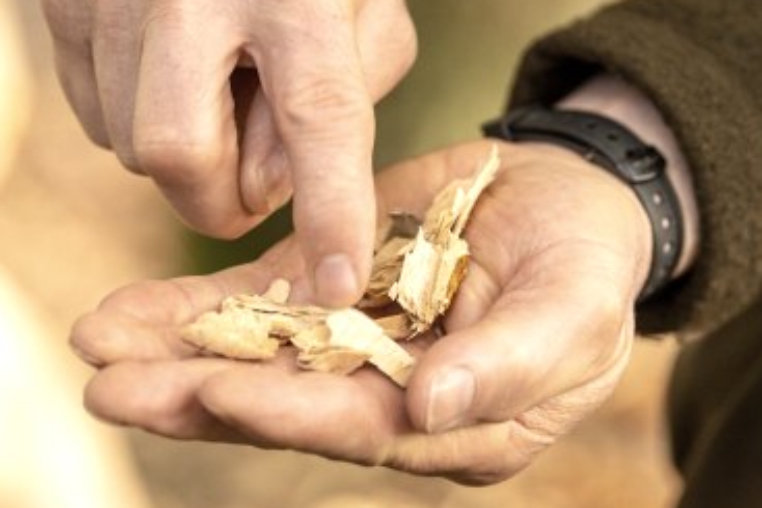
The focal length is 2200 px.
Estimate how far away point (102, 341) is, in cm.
54.4
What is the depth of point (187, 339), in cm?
55.5
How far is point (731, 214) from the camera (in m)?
0.582
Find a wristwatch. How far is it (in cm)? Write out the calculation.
Position in the image: (613, 160)
Endpoints: (524, 106), (682, 237)
Span in pixels = √((682 − 524)² + (237 − 106)²) = 205 px
Real span ≈ 5.6 cm
Distance from the camera = focal length × real span / span in pixels = 2200 × 5.6 / 205 = 60.1 cm
